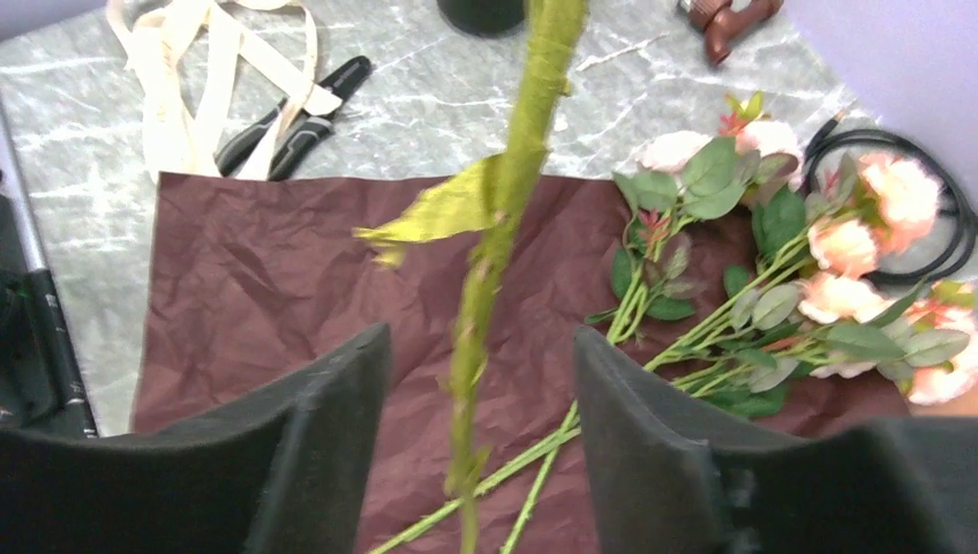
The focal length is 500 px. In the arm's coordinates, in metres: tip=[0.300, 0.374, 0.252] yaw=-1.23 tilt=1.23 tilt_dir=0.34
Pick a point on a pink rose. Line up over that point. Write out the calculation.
Pink rose: pixel (840, 241)
Where the gripper would land: (489, 410)
Error right in the image ≈ 0.255 m
Error up in the image ≈ 0.115 m
Image right, in the arm's axes = (cos(yaw), sin(yaw)) = (cos(-1.23), sin(-1.23)) = (0.334, -0.942)
Image up, in the arm's axes = (-sin(yaw), cos(yaw)) = (0.942, 0.334)
Move = error right × image right + error up × image up = 0.255 × (0.334, -0.942) + 0.115 × (0.942, 0.334) = (0.194, -0.202) m
Target = tip + move = (0.300, 0.374) + (0.194, -0.202) = (0.494, 0.172) m
Distance to move = √(0.194² + (-0.202)²) = 0.280 m
Already lined up (within 0.02 m)? 0.280 ≥ 0.02, so no
